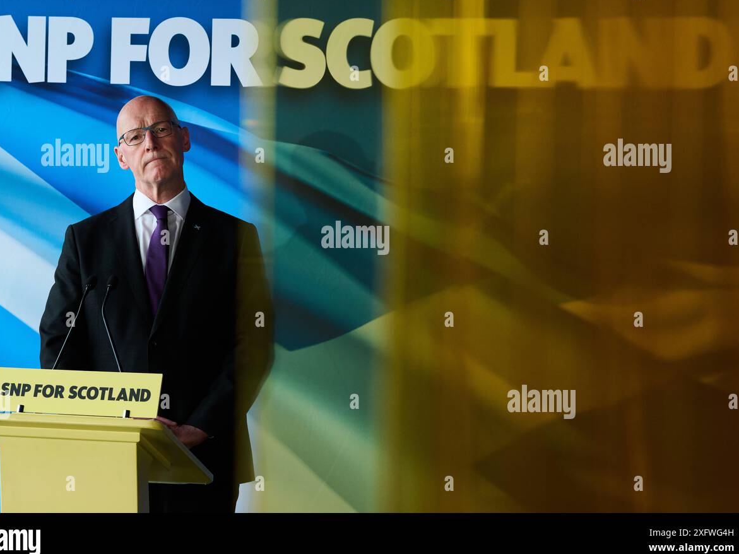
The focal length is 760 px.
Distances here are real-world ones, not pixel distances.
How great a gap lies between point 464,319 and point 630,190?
849 mm

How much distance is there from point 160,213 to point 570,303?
1.67 meters

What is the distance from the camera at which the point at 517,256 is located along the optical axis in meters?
3.06

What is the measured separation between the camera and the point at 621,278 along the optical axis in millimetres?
3074

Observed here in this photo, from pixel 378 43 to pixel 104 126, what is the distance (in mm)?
1137

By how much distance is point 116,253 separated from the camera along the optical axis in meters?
2.98

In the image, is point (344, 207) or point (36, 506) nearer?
point (36, 506)

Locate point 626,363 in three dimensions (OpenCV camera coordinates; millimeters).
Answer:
(1027, 344, 3075)

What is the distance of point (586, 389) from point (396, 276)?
2.92 ft

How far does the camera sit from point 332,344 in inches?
119

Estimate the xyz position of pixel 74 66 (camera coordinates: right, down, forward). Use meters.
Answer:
(-1.17, -0.84, 3.00)

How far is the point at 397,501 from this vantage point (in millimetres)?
3055

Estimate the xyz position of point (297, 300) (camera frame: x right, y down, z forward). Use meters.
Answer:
(-0.29, 0.09, 3.03)

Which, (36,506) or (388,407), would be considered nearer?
(36,506)

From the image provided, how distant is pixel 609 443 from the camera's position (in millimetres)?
3080

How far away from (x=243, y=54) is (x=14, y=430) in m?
1.64

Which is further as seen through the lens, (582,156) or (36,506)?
(582,156)

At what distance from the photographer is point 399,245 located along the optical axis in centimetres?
304

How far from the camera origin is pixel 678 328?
10.1 ft

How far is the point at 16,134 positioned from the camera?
2.99 m

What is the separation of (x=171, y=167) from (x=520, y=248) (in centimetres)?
143
